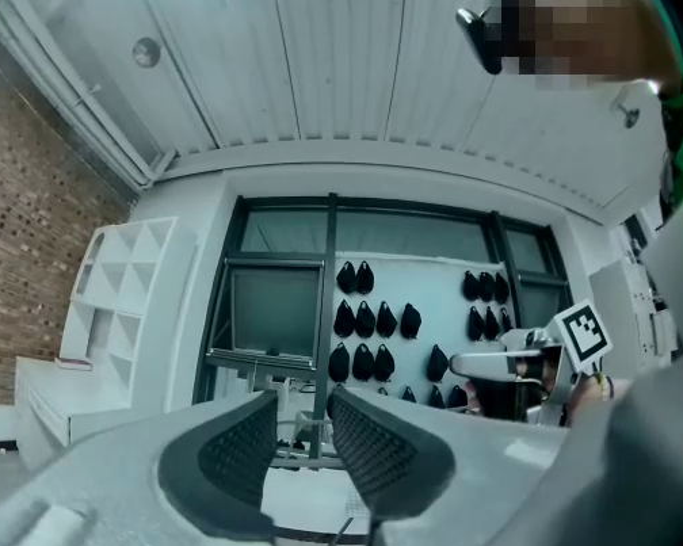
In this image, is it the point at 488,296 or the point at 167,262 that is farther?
the point at 488,296

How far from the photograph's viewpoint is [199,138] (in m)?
1.457

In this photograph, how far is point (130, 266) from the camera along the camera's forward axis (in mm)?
883

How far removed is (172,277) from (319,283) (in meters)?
1.035

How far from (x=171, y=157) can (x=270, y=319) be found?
1932mm

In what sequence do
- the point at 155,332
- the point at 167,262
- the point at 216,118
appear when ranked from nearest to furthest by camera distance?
the point at 155,332 < the point at 167,262 < the point at 216,118

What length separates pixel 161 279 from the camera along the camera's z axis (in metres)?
0.908

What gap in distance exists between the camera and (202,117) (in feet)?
4.191

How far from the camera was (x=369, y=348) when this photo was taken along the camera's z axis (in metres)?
1.459

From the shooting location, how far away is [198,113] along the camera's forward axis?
1230 mm

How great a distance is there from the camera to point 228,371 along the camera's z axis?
155.1 cm

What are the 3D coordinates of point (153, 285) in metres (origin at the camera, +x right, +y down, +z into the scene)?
(-1.026, 0.052, 0.842)

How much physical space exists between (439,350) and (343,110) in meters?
1.968

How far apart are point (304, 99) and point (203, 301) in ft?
5.721

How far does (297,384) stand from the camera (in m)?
1.384

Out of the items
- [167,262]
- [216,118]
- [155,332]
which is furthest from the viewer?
[216,118]

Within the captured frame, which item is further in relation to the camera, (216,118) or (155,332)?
(216,118)

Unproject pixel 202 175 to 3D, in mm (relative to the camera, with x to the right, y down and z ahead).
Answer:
(-1323, -999, 1635)

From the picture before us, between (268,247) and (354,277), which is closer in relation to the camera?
(354,277)

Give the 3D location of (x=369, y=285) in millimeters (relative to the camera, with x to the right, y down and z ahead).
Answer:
(219, 94, 1614)

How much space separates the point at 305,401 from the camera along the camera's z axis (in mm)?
1334

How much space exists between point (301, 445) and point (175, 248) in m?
1.657

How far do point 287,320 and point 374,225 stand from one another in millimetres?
1204
